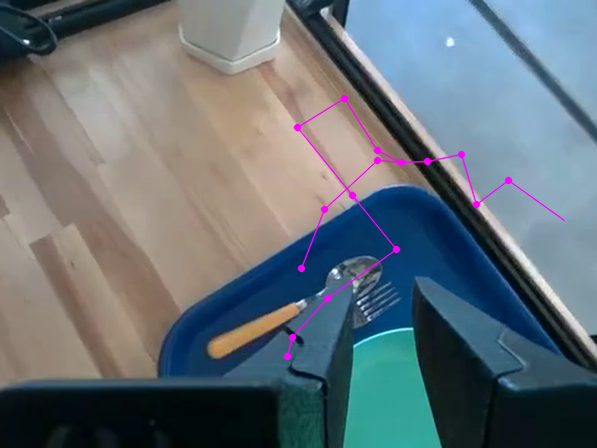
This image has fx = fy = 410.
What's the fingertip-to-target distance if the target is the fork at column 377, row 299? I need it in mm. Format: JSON {"estimate_mm": 342}
